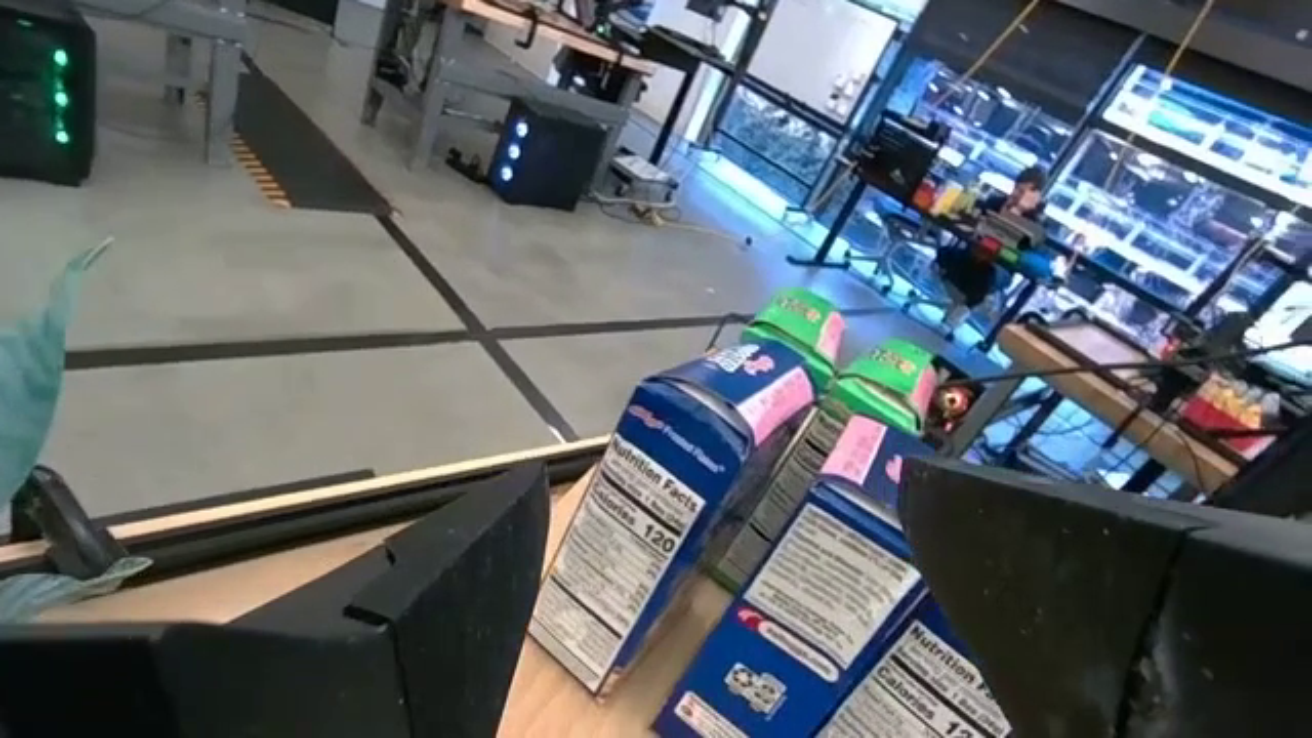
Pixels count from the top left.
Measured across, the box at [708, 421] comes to 4 cm.
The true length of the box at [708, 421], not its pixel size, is 14 cm.
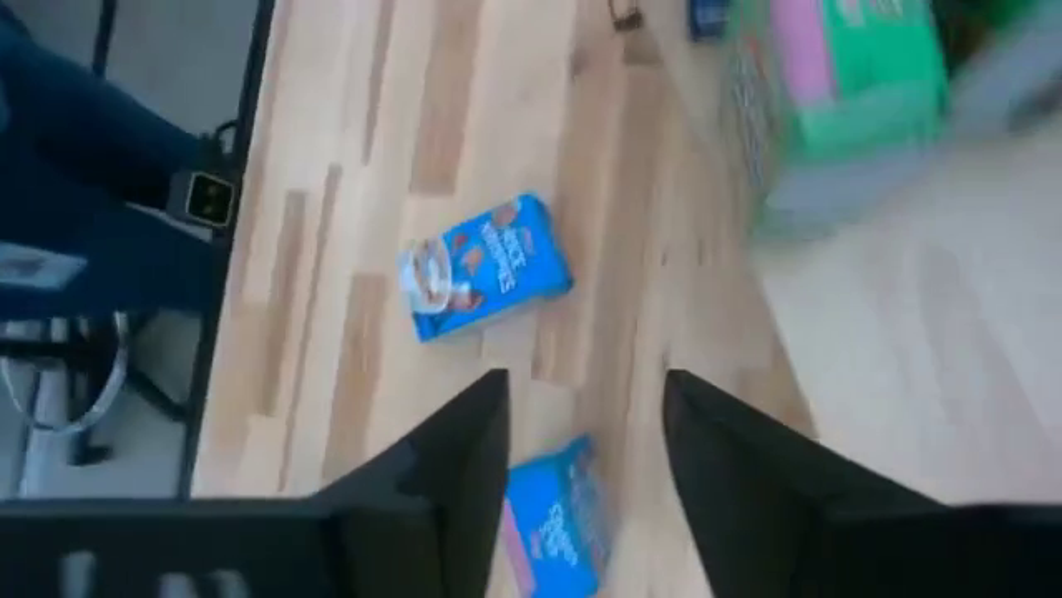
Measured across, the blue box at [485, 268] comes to 7 cm.
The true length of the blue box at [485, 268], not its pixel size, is 12 cm.
